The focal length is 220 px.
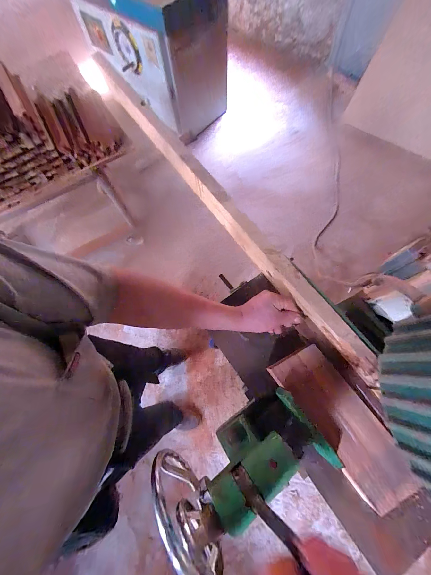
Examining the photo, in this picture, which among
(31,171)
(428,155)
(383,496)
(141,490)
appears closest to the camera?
(383,496)

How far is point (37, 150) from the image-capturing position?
2.262 ft

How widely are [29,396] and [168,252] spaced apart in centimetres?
155.6

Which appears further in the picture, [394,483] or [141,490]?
[141,490]

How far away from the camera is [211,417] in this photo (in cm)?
116.0

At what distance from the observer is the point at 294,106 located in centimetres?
188.2

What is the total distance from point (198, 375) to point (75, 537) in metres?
0.903

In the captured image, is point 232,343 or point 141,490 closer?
point 232,343

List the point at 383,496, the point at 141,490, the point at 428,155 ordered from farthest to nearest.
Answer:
1. the point at 428,155
2. the point at 141,490
3. the point at 383,496

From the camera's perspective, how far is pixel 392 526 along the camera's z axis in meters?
0.364

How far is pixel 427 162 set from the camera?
158.5 centimetres

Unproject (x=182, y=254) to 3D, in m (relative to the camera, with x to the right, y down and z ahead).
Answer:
(-0.237, -0.237, 1.607)

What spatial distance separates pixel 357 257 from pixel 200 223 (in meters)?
1.043

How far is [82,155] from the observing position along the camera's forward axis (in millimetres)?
783

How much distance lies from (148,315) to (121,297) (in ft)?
0.191

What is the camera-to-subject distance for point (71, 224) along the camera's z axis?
62.07 inches

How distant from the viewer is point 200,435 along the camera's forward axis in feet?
3.620

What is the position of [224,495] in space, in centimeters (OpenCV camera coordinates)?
(1.3, 29.1, 30.9)

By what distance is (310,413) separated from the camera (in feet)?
1.270

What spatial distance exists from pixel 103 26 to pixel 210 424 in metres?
2.167

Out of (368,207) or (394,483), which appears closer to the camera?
(394,483)

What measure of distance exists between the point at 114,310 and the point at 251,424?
12.72 inches

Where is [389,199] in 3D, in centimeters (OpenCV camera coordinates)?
(139.6, -70.5, 177.4)
